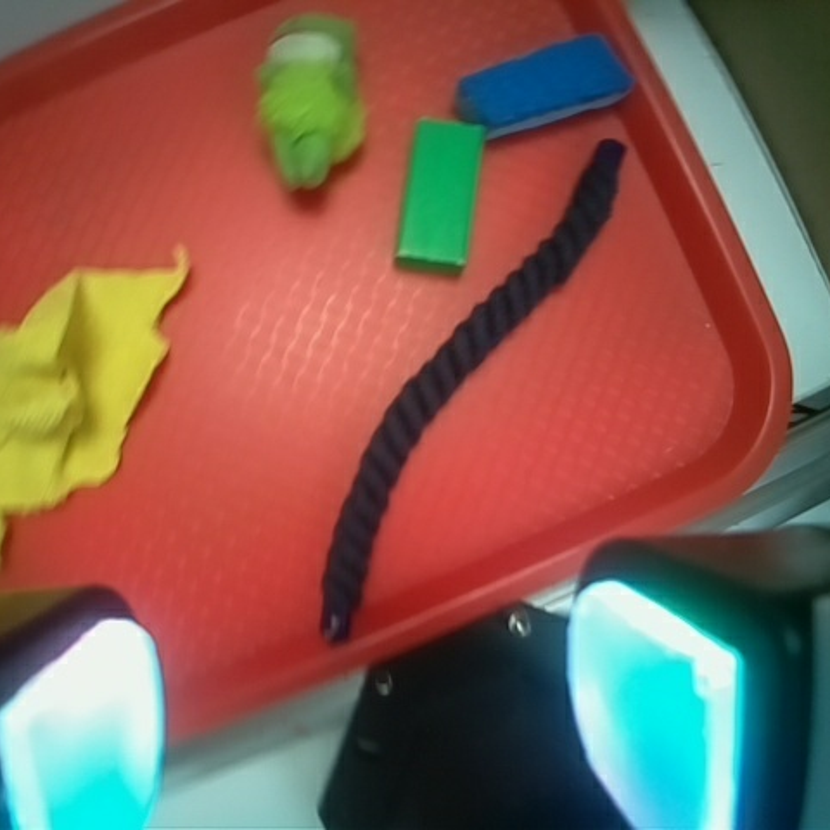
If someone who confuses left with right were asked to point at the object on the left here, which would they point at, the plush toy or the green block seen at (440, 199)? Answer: The green block
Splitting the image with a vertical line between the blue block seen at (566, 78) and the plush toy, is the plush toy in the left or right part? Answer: Left
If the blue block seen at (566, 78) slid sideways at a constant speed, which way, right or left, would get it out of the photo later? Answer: Left
